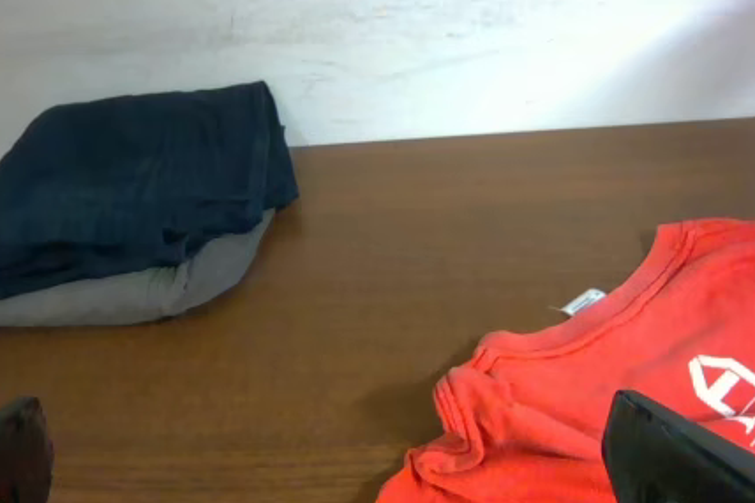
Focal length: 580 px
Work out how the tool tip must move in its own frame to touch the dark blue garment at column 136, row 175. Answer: 16.1 cm to the left, then 10.0 cm down, then 36.7 cm forward
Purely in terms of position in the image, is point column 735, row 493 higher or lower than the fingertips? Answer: lower
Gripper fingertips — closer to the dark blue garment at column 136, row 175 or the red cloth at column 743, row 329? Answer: the red cloth
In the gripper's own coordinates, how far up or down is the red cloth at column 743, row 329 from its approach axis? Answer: 12.9 cm down
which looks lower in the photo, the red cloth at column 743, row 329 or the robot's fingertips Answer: the robot's fingertips
